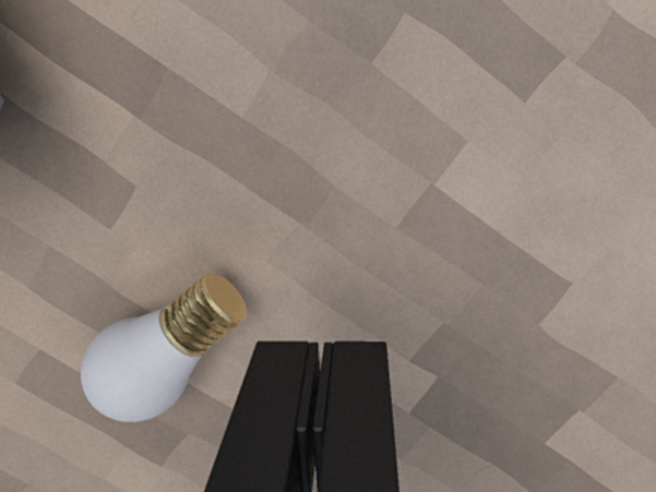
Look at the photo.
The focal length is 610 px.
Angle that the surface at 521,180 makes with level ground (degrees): 0
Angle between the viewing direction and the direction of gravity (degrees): 21
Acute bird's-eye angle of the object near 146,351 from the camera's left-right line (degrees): 41
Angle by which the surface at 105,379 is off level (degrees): 24
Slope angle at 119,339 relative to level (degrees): 63
